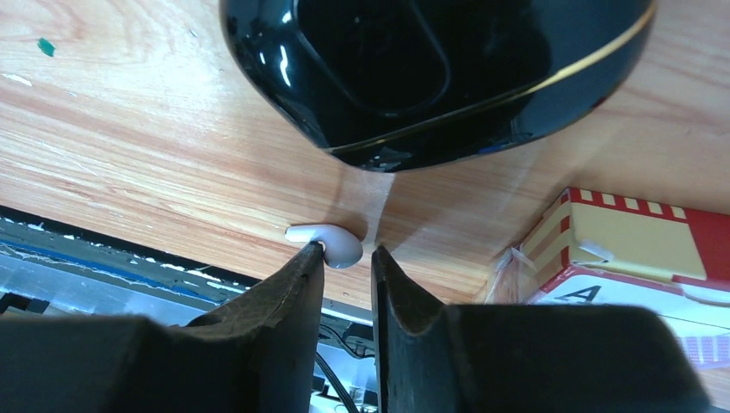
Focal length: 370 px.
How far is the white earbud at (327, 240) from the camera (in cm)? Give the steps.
Real size ≈ 2.5 cm
Opposite edges: (302, 225), (358, 260)
Size in the image = √((358 - 302)² + (260 - 225)²) = 66 px
Depth = focal length · real size / size in the image = 370 · 2.5 / 66 = 14.0 cm
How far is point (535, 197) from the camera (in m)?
0.097
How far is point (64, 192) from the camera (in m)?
0.178
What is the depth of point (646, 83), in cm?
6.3
